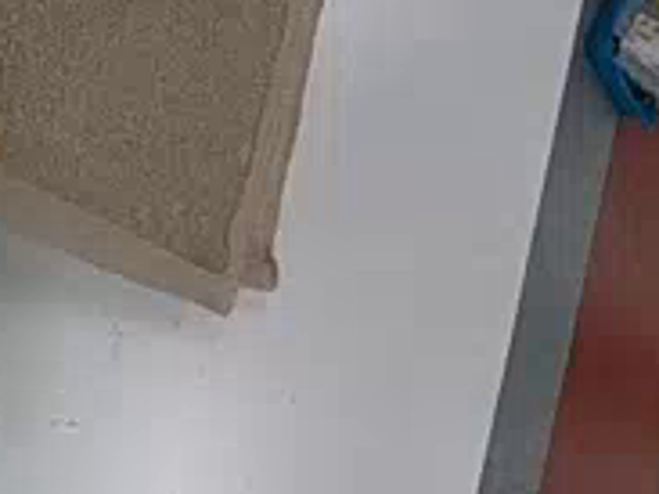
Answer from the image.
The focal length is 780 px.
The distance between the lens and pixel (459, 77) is 42.1 cm.
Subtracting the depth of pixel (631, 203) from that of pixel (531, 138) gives -180.0 cm.
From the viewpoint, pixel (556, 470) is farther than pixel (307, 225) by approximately 174.3 cm.
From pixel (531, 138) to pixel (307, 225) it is 17.8 cm.
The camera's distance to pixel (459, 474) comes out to 44.3 cm.
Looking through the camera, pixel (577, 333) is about 211.9 cm away.
